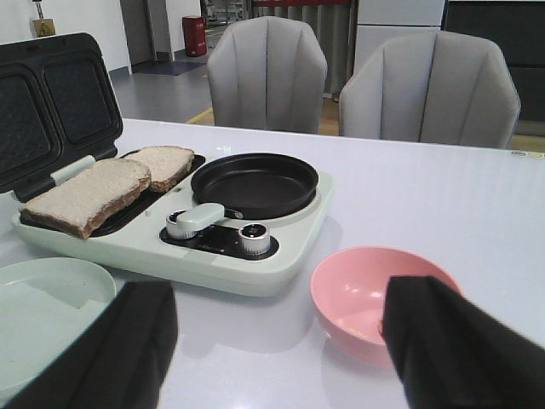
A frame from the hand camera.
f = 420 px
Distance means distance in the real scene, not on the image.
Euclidean the spot at (282, 265)–the spot at (449, 230)	28 centimeters
the spot at (497, 118) or the spot at (449, 230) farther away	the spot at (497, 118)
the spot at (150, 200) depth	53 centimeters
nearer item, the spot at (282, 265) vs the spot at (99, 196)	the spot at (282, 265)
lens-to-spot at (478, 352) distance	7 centimeters
